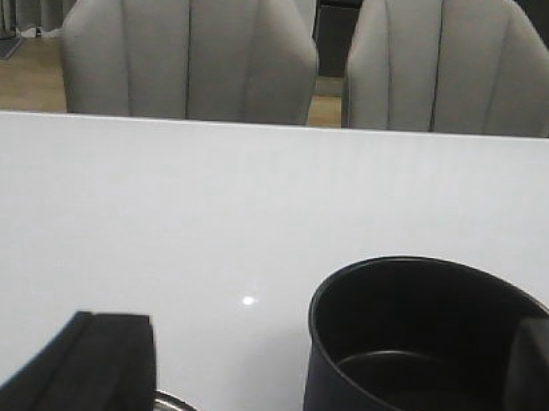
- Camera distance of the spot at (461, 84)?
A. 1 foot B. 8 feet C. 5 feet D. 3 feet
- C
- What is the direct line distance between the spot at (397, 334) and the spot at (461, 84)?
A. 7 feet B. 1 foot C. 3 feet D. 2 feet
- C
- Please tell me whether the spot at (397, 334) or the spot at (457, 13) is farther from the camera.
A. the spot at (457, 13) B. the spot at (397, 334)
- A
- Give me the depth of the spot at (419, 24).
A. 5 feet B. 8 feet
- A
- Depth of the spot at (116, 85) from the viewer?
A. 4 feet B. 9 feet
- A
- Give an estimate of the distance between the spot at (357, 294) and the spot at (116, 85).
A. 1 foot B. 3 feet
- B
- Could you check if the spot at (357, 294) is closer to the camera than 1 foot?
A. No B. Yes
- A
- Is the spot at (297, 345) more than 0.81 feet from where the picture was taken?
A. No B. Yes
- B
